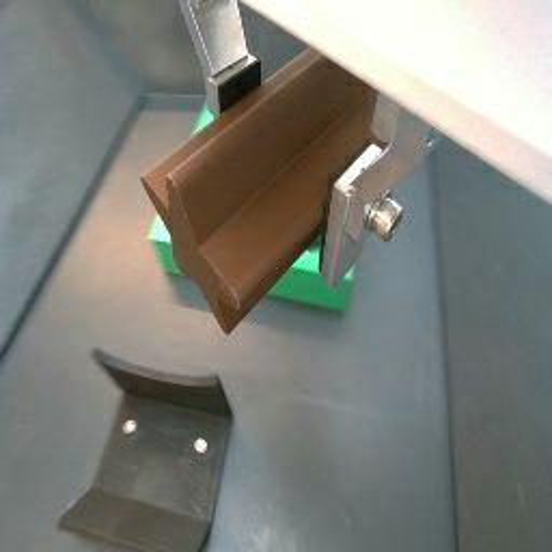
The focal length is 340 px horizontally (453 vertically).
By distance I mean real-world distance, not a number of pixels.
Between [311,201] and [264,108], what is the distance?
28 mm

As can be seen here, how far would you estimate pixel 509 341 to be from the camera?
29.8cm

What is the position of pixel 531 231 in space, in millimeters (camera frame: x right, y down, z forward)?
(251, -32, 320)

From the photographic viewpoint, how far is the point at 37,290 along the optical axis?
0.43 meters

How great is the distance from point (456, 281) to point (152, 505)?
0.35m

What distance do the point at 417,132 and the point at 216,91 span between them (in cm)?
7.6

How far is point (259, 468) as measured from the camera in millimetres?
316

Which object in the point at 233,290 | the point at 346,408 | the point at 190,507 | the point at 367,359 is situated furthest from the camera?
the point at 367,359

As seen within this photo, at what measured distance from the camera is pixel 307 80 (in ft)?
0.39

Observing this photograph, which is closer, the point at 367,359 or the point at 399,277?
the point at 367,359

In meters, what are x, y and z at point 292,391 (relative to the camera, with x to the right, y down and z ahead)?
(0.023, 0.089, 0.347)

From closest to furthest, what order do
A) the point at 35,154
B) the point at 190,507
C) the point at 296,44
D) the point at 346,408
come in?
the point at 190,507 → the point at 346,408 → the point at 35,154 → the point at 296,44

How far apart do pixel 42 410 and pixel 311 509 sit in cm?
29.4

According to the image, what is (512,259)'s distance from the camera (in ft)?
1.07

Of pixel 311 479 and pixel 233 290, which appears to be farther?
pixel 311 479

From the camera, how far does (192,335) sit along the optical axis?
1.271 feet

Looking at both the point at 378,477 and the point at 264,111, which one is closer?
the point at 264,111

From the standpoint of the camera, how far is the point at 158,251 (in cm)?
40.4

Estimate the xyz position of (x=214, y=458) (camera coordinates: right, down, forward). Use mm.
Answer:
(-52, 130, 317)

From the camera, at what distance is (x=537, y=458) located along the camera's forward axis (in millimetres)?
250

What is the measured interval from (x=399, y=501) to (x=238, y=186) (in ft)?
0.92

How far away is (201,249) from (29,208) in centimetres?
45.8

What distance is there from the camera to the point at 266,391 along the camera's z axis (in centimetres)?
35.0
